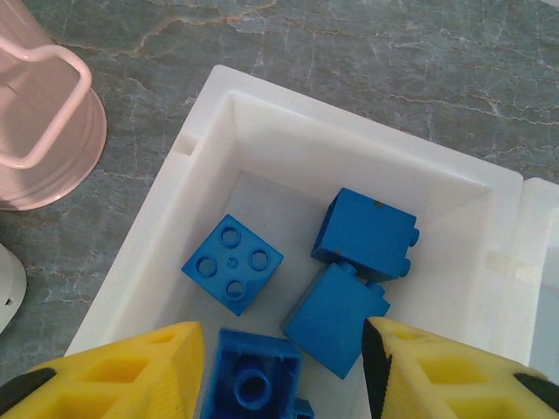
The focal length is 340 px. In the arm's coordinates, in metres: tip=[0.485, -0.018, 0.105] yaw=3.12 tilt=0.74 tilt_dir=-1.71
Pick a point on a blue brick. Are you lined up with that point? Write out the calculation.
Blue brick: pixel (254, 384)
Spot straight below the gripper: (264, 325)
Gap right in the picture ≈ -0.006 m
Gap up in the picture ≈ -0.018 m
Picture right, in the arm's axes = (cos(yaw), sin(yaw)) = (cos(3.12), sin(3.12)) = (-1.000, 0.022)
Picture up, in the arm's axes = (-sin(yaw), cos(yaw)) = (-0.022, -1.000)
Move = gap right × picture right + gap up × picture up = -0.006 × (-1.000, 0.022) + (-0.018) × (-0.022, -1.000) = (0.006, 0.018) m
Target = tip + move = (0.485, -0.018) + (0.006, 0.018) = (0.491, 0.000) m
Length of the move = √(0.006² + 0.018²) = 0.019 m
Lined up (within 0.02 m)? 0.019 < 0.02, so yes
